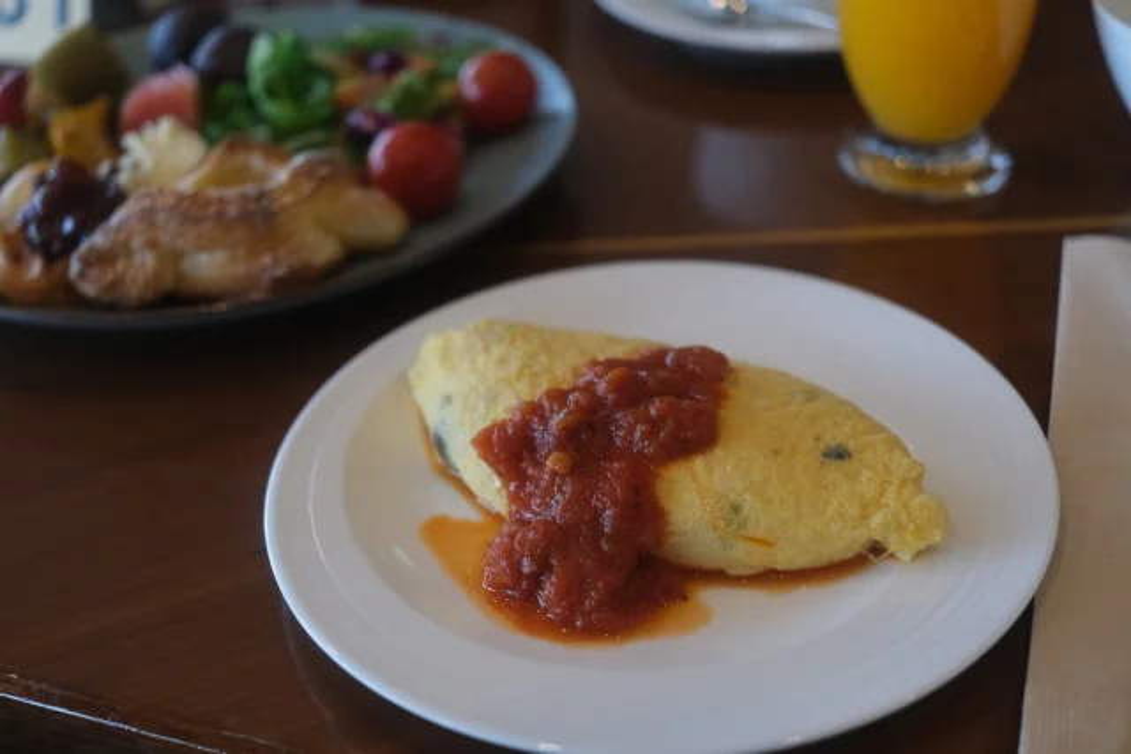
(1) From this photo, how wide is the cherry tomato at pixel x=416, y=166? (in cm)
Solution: about 3.0 centimetres
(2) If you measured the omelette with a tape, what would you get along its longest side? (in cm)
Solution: about 15.9 centimetres
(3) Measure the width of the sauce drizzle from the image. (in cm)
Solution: about 5.9 centimetres
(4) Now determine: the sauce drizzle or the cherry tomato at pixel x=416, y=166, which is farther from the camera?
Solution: the cherry tomato
